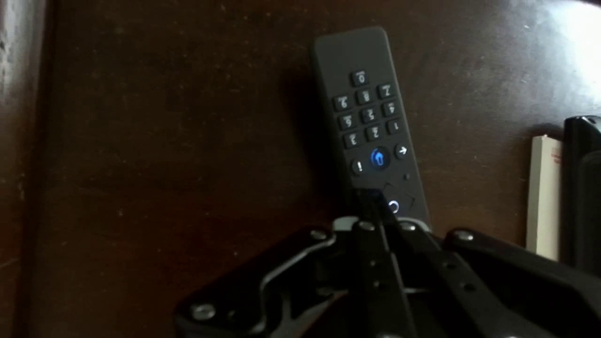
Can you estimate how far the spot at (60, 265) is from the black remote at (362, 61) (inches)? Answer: 6.5 in.
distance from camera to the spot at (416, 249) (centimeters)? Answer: 11.1 cm.
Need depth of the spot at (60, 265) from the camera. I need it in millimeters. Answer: 145 mm.
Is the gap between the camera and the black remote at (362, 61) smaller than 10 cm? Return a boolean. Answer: False
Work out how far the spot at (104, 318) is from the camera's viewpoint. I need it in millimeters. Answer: 150 mm.
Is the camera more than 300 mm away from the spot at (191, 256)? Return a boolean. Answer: False
